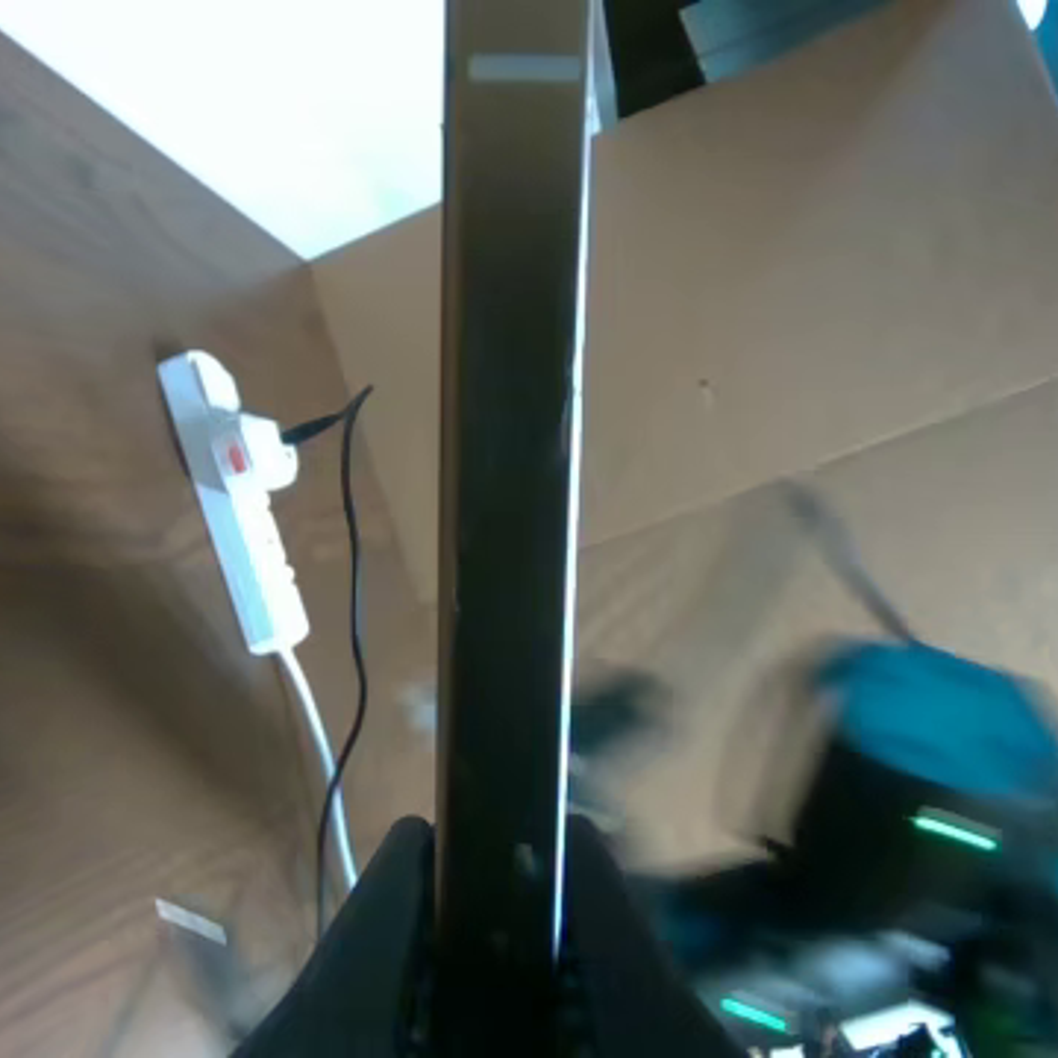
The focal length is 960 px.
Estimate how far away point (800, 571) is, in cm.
95.7
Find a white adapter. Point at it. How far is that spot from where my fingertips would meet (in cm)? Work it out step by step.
Where the fingertips would meet: pixel (482, 868), depth ~ 9.5 cm
White adapter: pixel (239, 459), depth ~ 60.7 cm
Forward = object depth - fingertip depth = 60.7 - 9.5 = 51.2 cm
Right of the fingertips ~ -15.9 cm
Down from the fingertips ~ -7.8 cm
Distance = sqrt(forward**2 + right**2 + down**2) = sqrt(51.2**2 + (-15.9)**2 + (-7.8)**2) = 54.2 cm
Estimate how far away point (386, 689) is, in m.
0.856
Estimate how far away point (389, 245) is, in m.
1.047
